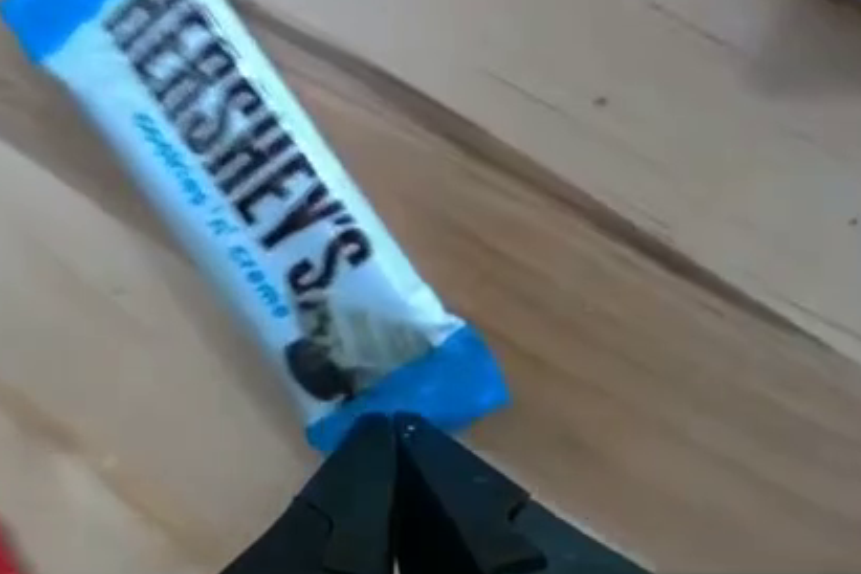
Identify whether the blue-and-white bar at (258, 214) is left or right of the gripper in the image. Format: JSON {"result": "left"}
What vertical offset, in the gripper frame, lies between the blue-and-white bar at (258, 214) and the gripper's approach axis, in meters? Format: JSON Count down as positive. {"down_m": -0.035}
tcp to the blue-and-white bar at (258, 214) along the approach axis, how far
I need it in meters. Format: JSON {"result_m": 0.007}
